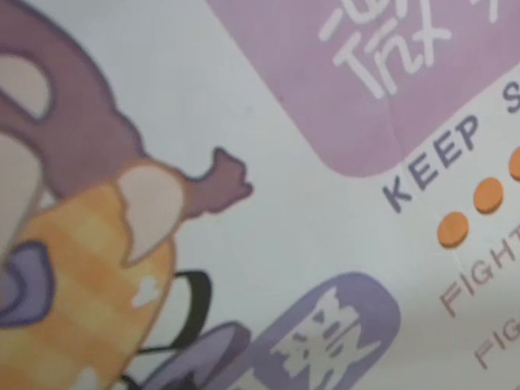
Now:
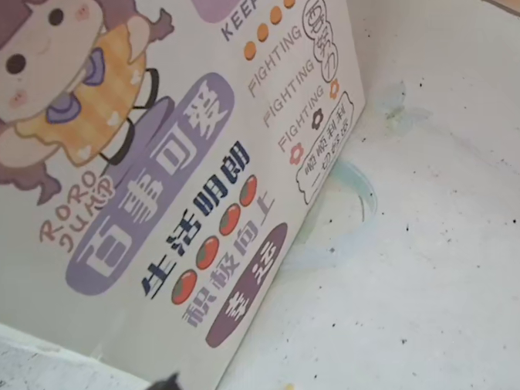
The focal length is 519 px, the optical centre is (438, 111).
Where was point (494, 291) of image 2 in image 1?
out of view
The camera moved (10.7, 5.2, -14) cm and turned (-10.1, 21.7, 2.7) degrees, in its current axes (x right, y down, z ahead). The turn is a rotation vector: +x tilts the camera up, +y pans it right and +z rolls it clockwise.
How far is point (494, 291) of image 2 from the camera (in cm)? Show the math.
Same point in image 1: out of view, so can't triangulate
Depth ~ 32.3 cm
